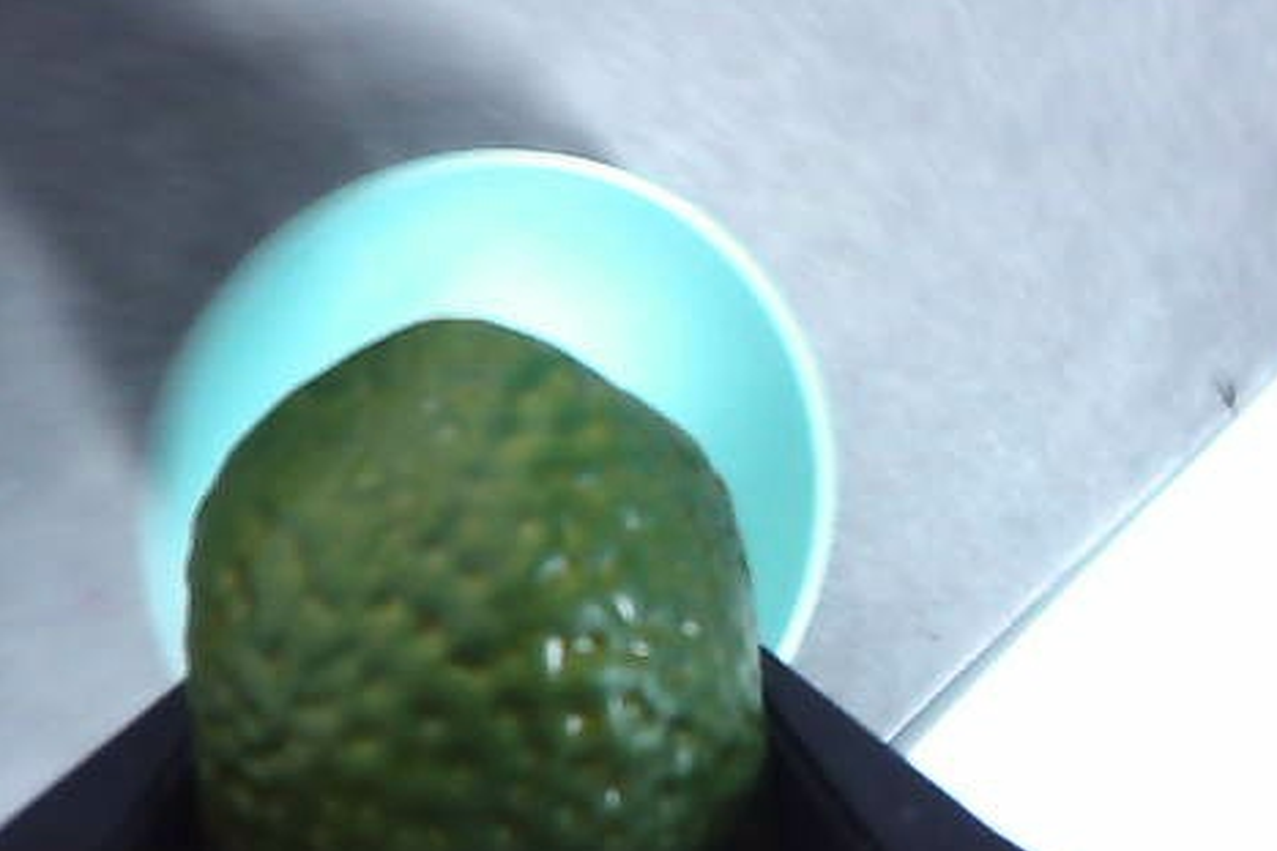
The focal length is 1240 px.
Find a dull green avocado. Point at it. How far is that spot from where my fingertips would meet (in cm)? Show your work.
Where the fingertips would meet: pixel (503, 685), depth ≈ 12.3 cm
Dull green avocado: pixel (477, 701), depth ≈ 7.9 cm
Ahead = object depth - fingertip depth = 7.9 - 12.3 = -4.4 cm
Right of the fingertips ≈ -0.2 cm
Down from the fingertips ≈ -1.0 cm
Total distance = √(ahead² + right² + down²) = √((-4.4)² + (-0.2)² + (-1.0)²) = 4.5 cm
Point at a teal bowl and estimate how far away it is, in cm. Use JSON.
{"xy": [556, 247], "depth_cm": 24.5}
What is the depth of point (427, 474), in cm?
8.6
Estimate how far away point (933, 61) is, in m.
0.302
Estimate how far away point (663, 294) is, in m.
0.244
